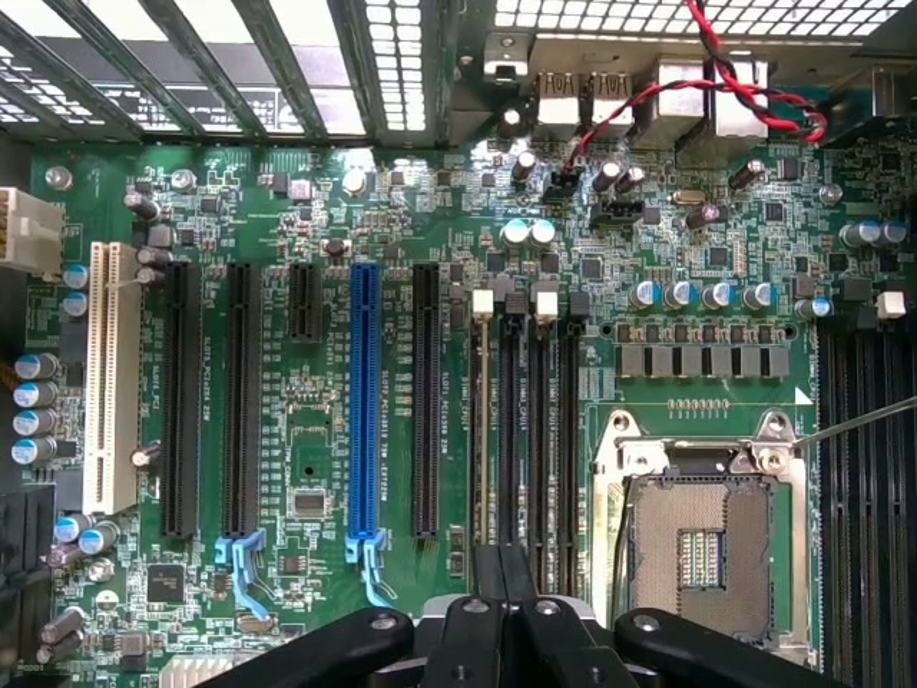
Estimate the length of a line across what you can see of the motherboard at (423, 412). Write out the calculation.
True size ≈ 26.5 cm
Endpoints: (54, 417), (815, 407)
Size in the image = √((815 - 54)² + (417 - 407)²) = 761 px
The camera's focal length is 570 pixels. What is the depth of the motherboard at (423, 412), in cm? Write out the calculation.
Depth = focal length × true size / size in the image = 570 × 26.5 / 761 = 19.8 cm
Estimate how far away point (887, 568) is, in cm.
19.8
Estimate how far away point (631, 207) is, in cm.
19.1
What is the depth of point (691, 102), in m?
0.174
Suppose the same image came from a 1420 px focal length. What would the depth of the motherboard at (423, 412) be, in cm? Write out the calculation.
Depth = focal length × true size / size in the image = 1420 × 26.5 / 761 = 49.4 cm
